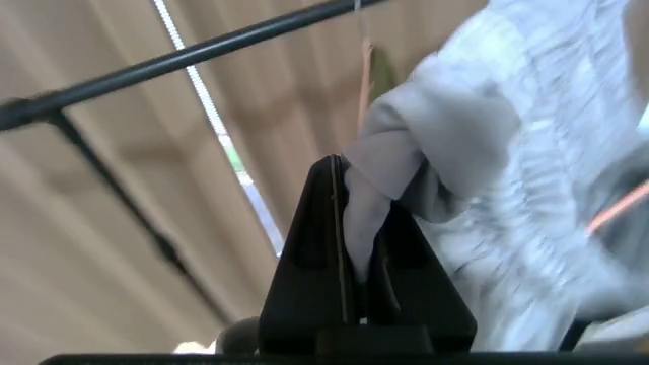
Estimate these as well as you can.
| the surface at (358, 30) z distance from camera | 0.68 m |
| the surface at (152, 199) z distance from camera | 0.78 m |
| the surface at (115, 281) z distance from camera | 0.90 m |
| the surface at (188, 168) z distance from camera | 0.75 m |
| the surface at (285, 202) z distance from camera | 0.90 m |
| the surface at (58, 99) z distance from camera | 0.36 m |
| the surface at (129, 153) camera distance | 0.70 m |
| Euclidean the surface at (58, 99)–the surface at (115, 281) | 0.71 m |
